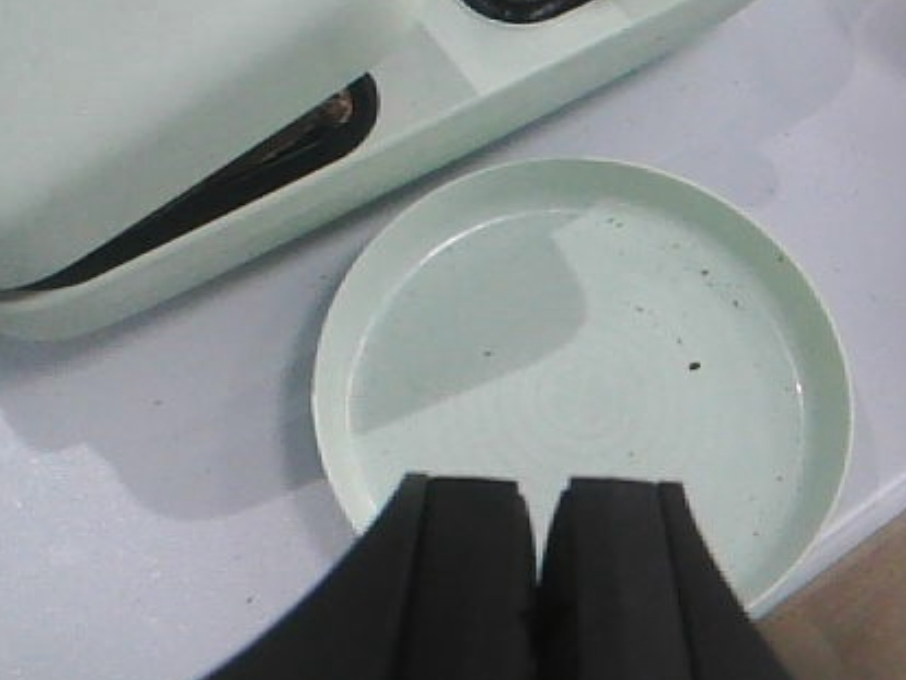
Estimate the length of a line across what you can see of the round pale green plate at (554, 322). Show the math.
Actual size ≈ 18.4 cm
Edges: (329, 315), (851, 417)
Size in pixels = √((851 - 329)² + (417 - 315)²) = 532 px
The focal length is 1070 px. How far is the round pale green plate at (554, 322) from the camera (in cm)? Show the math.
Depth = focal length · actual size / size in pixels = 1070 · 18.4 / 532 = 37.0 cm
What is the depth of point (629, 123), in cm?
44.7
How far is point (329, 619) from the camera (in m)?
0.09
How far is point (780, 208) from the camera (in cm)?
43.2
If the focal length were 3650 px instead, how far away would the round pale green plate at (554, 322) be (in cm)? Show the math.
Depth = focal length · actual size / size in pixels = 3650 · 18.4 / 532 = 126.2 cm
